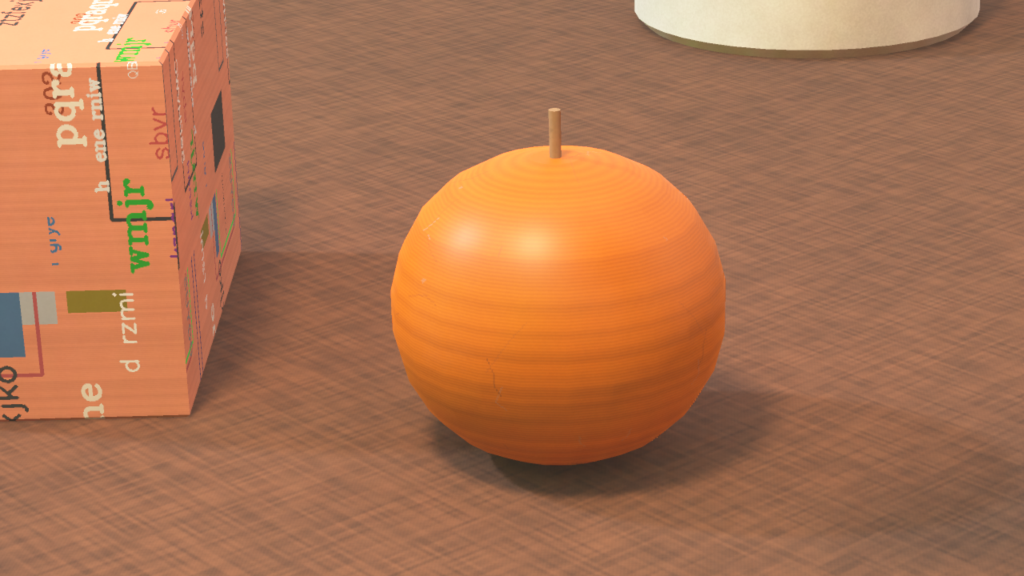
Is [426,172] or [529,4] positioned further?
[529,4]

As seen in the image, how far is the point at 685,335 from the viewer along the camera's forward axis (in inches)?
19.00

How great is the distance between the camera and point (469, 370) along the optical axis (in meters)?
0.480

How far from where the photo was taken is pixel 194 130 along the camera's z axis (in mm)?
556

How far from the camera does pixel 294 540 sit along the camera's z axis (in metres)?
0.478

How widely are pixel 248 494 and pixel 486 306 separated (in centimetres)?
6.8

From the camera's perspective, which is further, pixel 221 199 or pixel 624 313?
pixel 221 199

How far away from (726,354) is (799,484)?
0.074 metres

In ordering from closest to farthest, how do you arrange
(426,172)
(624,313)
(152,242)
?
(624,313)
(152,242)
(426,172)

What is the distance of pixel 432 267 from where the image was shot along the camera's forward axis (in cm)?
48.4

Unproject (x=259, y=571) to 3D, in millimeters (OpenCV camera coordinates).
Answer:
(-49, 55, 466)

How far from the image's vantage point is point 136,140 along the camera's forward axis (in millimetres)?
515

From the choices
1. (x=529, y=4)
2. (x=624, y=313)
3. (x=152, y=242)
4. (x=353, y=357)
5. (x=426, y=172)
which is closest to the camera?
(x=624, y=313)

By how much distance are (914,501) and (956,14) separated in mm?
375

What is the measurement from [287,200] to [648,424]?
0.730ft

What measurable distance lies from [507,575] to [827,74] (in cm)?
37.4

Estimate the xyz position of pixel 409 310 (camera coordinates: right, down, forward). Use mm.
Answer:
(-21, 4, 490)

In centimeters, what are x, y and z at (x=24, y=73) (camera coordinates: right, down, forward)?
(-10.4, -4.6, 51.0)

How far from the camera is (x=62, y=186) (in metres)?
0.519

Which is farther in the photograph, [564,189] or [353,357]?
[353,357]

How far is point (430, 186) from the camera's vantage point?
0.693 meters

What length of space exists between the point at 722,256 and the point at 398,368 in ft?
0.360

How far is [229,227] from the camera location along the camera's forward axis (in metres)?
0.617
